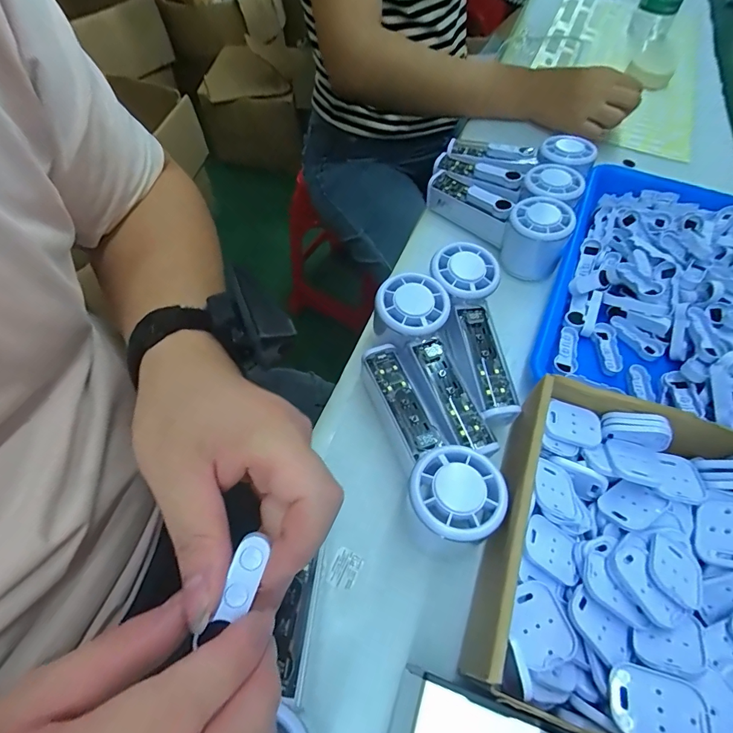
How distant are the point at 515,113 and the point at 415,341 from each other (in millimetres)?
455

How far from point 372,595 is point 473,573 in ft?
0.22

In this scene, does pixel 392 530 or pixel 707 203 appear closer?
pixel 392 530

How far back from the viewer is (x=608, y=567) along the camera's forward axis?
0.778 feet

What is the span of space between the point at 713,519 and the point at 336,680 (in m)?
0.24

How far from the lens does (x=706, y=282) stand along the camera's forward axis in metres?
0.36

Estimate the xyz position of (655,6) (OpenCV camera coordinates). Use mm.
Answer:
(474, -591, 692)

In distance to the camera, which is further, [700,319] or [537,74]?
[537,74]

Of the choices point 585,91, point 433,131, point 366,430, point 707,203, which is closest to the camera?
point 366,430

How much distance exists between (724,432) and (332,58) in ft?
2.11

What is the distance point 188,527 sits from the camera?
17.7 cm

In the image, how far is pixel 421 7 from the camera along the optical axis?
62.7cm

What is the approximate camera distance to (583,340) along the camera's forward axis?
1.246ft

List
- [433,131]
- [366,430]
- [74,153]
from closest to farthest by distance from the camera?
[74,153]
[366,430]
[433,131]

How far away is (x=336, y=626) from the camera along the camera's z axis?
26.4 cm

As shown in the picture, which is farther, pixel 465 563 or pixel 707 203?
pixel 707 203

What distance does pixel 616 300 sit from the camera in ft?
1.25

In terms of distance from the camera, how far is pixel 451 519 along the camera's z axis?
24.5 cm

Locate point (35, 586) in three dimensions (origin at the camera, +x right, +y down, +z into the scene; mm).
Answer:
(-168, 112, 214)

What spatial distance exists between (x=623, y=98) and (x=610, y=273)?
25.9 cm

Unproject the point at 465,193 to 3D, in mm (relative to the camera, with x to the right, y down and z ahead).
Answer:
(101, -176, 429)

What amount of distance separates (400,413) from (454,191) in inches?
10.46

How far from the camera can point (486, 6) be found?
1.86m
